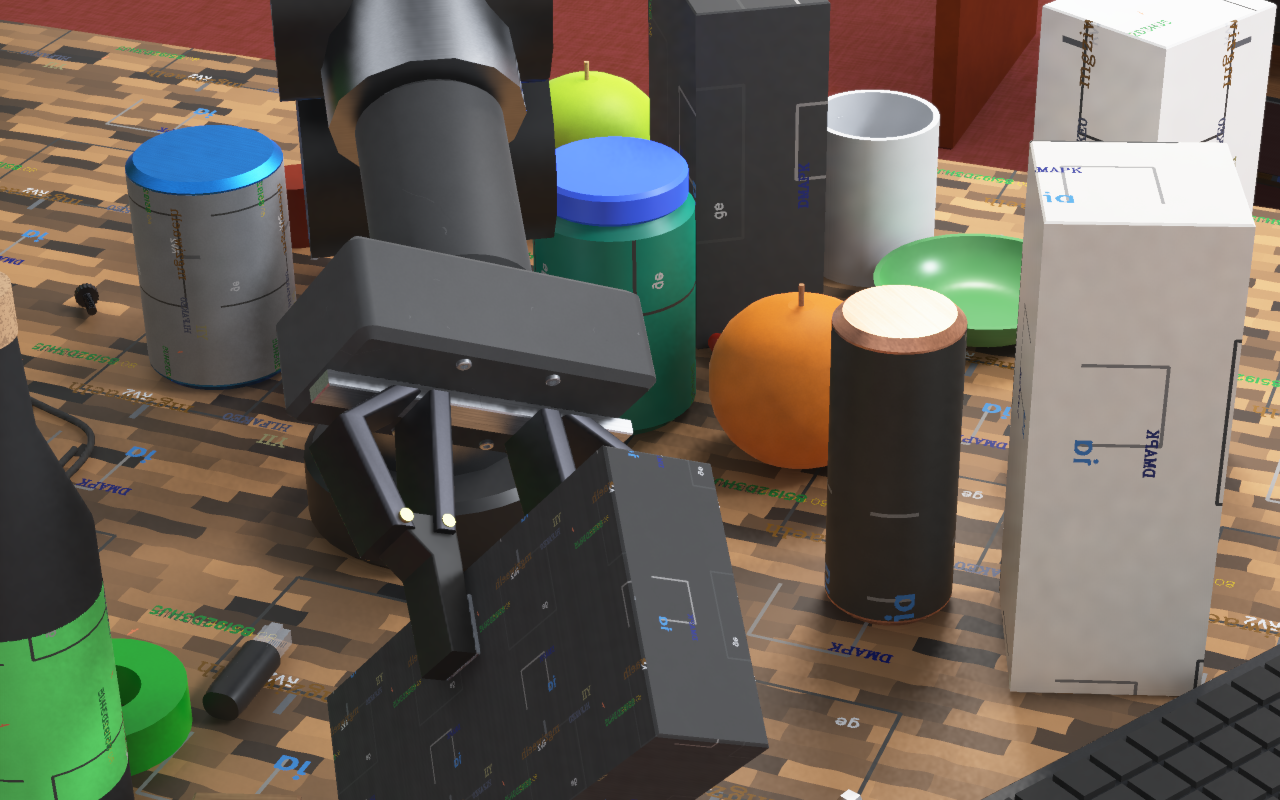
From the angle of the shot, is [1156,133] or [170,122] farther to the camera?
[170,122]

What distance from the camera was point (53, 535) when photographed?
0.822 metres

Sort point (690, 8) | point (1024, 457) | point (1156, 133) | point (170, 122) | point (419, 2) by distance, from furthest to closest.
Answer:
1. point (170, 122)
2. point (690, 8)
3. point (1156, 133)
4. point (1024, 457)
5. point (419, 2)

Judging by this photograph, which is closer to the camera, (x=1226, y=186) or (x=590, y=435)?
(x=590, y=435)

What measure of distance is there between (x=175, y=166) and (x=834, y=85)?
226.0 centimetres

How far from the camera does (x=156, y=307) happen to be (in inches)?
46.85

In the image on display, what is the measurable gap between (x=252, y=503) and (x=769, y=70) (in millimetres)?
312

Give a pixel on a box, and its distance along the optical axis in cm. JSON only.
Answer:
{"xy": [574, 658], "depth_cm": 72.2}

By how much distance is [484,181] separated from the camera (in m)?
0.848

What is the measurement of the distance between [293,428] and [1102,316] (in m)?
0.430

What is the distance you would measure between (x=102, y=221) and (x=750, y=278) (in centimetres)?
38.2

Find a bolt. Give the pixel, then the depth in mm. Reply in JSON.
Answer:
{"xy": [87, 297], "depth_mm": 1274}

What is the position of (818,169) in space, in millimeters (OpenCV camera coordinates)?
(86, -111, 1199)

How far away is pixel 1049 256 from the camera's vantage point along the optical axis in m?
0.890

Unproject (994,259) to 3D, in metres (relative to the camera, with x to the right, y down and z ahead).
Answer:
(0.182, -0.072, 1.284)

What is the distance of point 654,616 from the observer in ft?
2.306

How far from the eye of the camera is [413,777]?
2.590 ft

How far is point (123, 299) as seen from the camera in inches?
50.79

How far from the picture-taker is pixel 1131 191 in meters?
0.904
